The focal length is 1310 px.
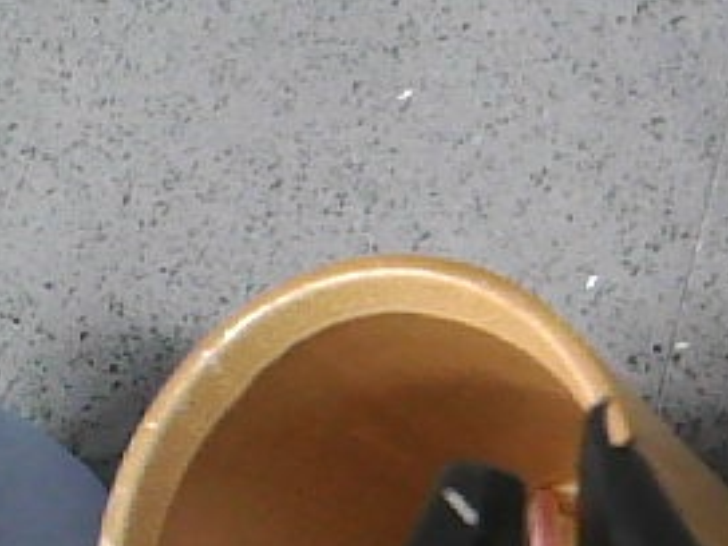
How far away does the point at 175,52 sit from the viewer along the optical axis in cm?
42.1

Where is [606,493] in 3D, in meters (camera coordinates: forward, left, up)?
(0.104, -0.019, -0.017)

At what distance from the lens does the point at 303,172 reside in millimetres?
380

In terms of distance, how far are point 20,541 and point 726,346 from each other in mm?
167

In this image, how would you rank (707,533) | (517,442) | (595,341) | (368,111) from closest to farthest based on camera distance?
(707,533) → (517,442) → (595,341) → (368,111)

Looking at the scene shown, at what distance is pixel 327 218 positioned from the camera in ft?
1.215

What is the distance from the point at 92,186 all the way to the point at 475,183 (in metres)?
0.128

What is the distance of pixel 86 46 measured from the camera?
1.443 ft

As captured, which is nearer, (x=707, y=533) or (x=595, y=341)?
(x=707, y=533)

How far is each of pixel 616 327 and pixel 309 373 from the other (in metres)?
0.126

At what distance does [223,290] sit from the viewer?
1.240ft

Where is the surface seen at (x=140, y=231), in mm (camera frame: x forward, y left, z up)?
(400, 65, 13)

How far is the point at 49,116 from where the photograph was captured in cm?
43.5

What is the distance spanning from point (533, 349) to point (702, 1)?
18.7cm

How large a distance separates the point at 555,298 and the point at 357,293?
0.449 ft

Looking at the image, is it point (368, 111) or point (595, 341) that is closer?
point (595, 341)

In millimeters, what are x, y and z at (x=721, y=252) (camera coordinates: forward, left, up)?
(312, -86, 5)

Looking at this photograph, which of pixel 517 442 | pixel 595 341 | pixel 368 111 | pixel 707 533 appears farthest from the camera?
pixel 368 111

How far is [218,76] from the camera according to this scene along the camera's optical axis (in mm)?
410

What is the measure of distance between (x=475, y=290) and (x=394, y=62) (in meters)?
0.201

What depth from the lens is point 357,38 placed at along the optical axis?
390mm

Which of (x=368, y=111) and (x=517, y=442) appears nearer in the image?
(x=517, y=442)

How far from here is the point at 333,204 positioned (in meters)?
0.371
